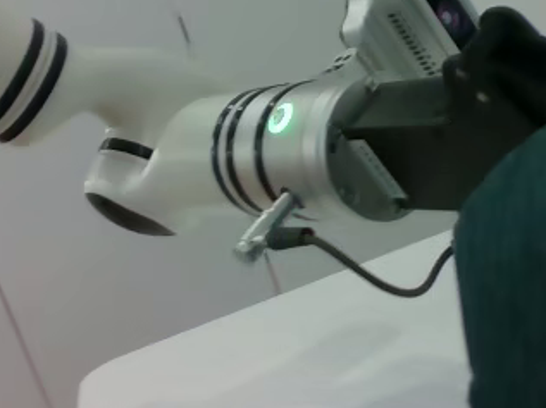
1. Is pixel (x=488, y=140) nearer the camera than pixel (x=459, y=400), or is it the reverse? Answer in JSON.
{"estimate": "pixel (x=488, y=140)"}
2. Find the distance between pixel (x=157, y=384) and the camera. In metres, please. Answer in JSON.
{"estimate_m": 0.712}
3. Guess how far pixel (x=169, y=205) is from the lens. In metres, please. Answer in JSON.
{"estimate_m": 0.518}
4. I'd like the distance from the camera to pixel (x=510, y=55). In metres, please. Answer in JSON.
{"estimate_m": 0.344}
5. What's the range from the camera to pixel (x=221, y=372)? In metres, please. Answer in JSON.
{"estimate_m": 0.698}
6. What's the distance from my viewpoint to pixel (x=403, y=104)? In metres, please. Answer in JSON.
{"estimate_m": 0.398}
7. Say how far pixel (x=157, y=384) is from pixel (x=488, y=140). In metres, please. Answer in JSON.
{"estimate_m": 0.404}
